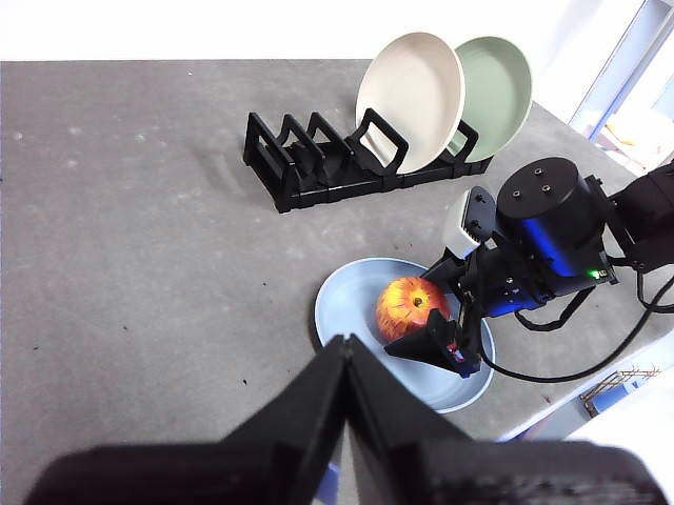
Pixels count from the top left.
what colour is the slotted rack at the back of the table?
the slotted rack is black.
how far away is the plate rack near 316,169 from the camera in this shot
0.628m
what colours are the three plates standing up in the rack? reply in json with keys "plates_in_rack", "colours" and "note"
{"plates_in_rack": 2, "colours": ["cream", "pale green"], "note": "there are only two plates standing in the rack, not three"}
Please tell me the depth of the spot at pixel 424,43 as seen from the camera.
0.676m
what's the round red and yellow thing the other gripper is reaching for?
it looks like an apple.
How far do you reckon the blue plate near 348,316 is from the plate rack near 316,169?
0.216m
